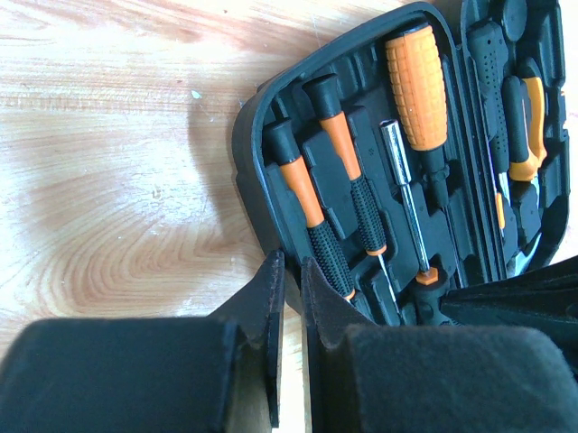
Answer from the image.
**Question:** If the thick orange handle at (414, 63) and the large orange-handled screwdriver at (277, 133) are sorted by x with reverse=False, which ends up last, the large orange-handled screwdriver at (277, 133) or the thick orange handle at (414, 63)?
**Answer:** The thick orange handle

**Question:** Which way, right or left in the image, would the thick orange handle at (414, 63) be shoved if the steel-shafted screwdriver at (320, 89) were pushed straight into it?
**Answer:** Right

